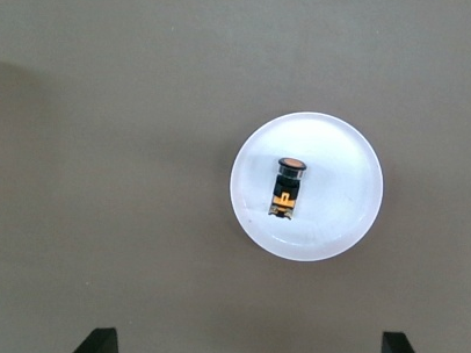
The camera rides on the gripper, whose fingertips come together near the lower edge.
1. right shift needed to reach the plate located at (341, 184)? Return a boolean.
true
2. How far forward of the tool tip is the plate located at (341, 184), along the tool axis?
I'd say 39.7 centimeters.
